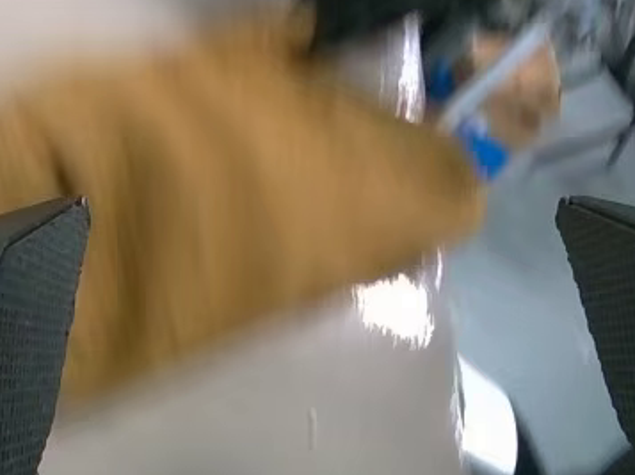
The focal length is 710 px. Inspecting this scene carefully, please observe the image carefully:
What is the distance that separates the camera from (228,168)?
152 mm

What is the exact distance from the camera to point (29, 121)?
0.12m

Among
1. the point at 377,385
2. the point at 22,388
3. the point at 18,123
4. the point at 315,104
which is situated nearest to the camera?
the point at 22,388

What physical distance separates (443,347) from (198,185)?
8.0cm

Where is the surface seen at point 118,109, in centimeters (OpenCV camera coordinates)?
(-4.1, -2.6, 14.0)

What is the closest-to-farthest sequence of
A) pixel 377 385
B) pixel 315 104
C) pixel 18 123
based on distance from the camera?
pixel 18 123
pixel 377 385
pixel 315 104

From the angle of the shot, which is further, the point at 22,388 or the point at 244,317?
the point at 244,317

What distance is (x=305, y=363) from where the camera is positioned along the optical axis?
0.15 metres

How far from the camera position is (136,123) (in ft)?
0.46

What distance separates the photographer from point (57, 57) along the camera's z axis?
156 mm

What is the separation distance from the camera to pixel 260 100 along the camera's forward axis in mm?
187

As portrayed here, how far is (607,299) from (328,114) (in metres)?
0.13

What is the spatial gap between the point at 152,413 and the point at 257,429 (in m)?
0.02

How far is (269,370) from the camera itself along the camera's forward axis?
0.459ft

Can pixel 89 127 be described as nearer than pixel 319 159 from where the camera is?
Yes

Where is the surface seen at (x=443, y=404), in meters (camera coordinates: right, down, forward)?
(0.029, 0.039, 0.170)

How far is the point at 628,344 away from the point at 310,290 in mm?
82

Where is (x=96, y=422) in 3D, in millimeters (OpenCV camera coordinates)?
(-35, 29, 111)

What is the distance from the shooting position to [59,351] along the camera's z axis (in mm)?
88

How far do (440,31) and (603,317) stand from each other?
175mm

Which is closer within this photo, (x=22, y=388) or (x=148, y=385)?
(x=22, y=388)

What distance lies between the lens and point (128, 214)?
12.9 centimetres

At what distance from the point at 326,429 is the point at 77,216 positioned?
0.07 m
